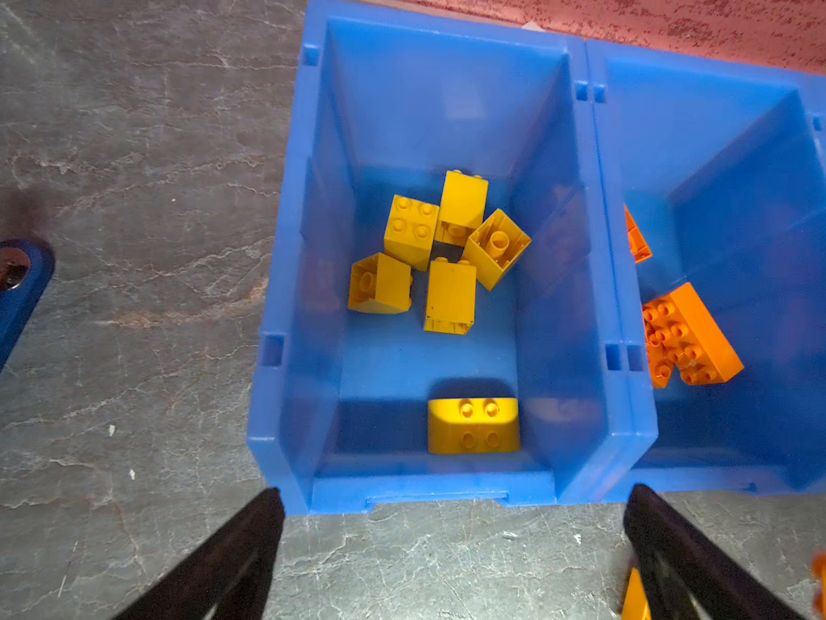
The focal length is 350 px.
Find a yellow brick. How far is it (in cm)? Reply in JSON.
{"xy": [411, 222], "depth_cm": 23.3}
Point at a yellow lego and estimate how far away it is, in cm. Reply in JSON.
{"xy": [470, 424], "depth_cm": 22.3}
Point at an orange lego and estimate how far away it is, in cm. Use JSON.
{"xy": [680, 324], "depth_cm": 23.7}
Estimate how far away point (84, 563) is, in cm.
19.7
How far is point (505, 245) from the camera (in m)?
0.239
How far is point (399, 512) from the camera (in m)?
0.226
